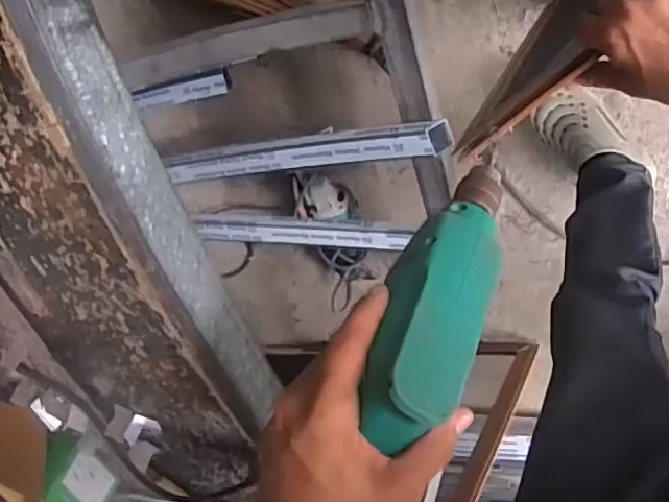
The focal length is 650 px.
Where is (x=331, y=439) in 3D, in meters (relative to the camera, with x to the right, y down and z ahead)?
(-0.003, 0.102, 0.341)

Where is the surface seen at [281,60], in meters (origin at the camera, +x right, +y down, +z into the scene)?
(-0.108, -0.358, 1.179)

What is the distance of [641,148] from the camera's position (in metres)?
0.98

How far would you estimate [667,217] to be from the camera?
1.07 meters

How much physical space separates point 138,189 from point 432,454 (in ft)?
0.82

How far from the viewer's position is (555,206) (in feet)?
3.82

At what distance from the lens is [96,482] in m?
0.67

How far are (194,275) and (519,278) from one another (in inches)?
38.61

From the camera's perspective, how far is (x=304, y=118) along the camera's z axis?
125.4cm

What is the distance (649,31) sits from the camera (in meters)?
0.37

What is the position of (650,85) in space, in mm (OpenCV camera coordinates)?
(208, -115, 385)

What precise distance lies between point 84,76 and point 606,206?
0.75m

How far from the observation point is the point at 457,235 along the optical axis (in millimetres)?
394

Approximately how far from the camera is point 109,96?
0.39 m

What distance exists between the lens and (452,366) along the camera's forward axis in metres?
0.35
